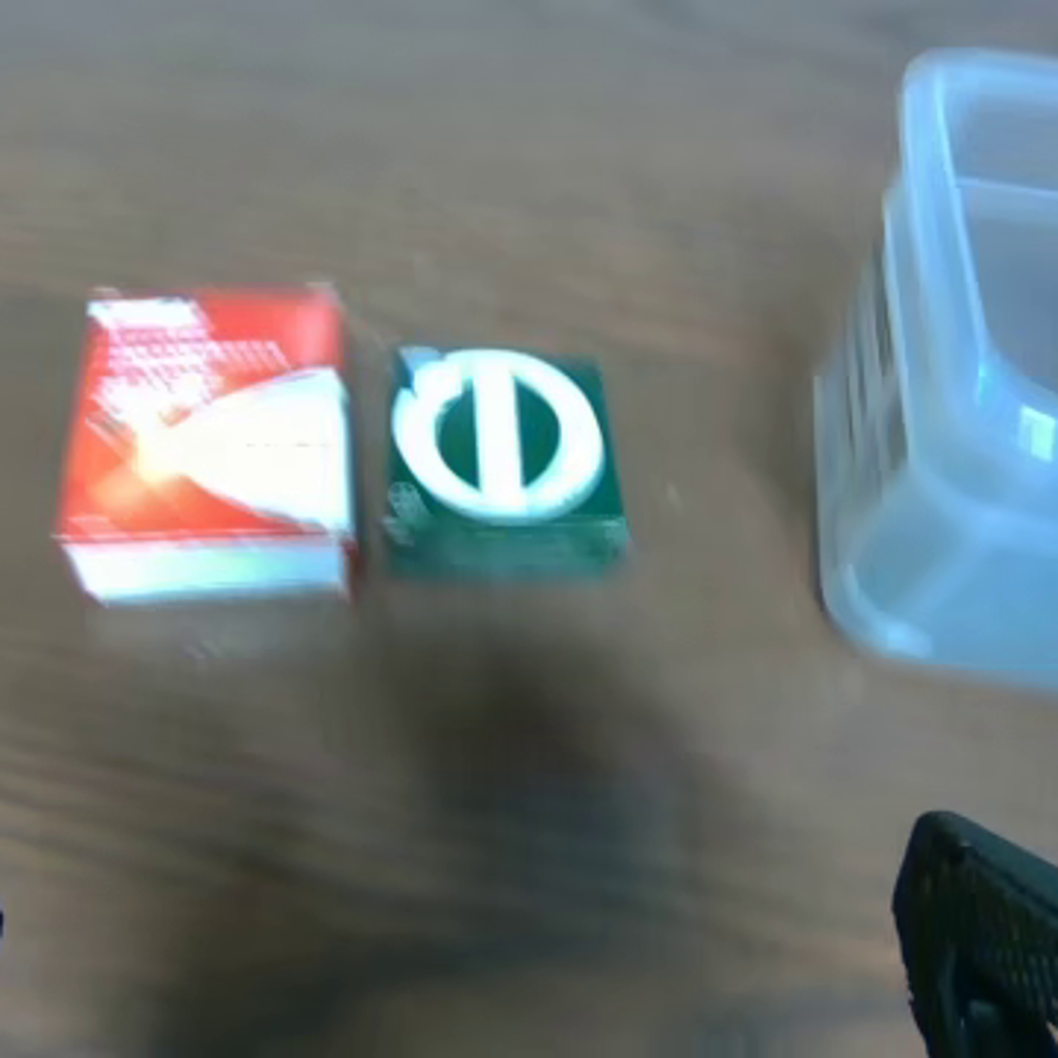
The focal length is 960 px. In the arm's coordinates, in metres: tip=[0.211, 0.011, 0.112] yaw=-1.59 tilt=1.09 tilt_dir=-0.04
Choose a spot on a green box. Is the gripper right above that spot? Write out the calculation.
Green box: pixel (504, 459)
Where the gripper would land: (382, 1052)
Error right in the image ≈ 0.026 m
Error up in the image ≈ 0.137 m
Image right, in the arm's axes = (cos(yaw), sin(yaw)) = (cos(-1.59), sin(-1.59)) = (-0.019, -1.000)
Image up, in the arm's axes = (-sin(yaw), cos(yaw)) = (1.000, -0.019)
Move = error right × image right + error up × image up = 0.026 × (-0.019, -1.000) + 0.137 × (1.000, -0.019) = (0.137, -0.029) m
Goal = tip + move = (0.211, 0.011) + (0.137, -0.029) = (0.348, -0.018) m
Distance to move = √(0.137² + (-0.029)²) = 0.140 m
Lined up (within 0.02 m)? 0.140 ≥ 0.02, so no
